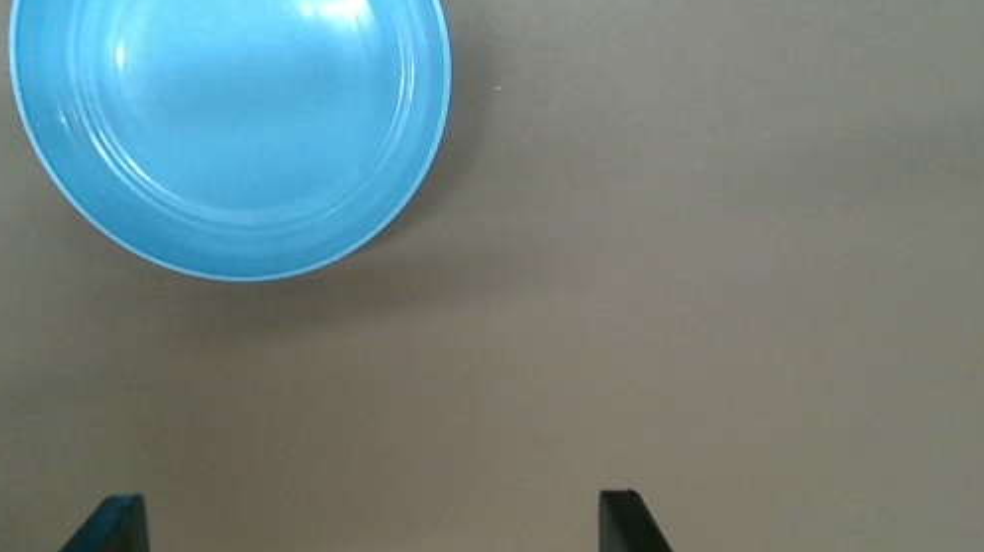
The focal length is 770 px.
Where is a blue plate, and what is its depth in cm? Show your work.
Position in the image: (230, 52)
Opposite edges: (10, 58), (450, 58)
Size in pixels = 450 - 10 = 440 px
Physical size ≈ 19.6 cm
Distance from the camera = focal length * physical size / size in pixels = 770 * 19.6 / 440 = 34.3 cm
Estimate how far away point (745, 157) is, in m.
0.38
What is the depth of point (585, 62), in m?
0.37
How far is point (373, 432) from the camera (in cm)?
42.2
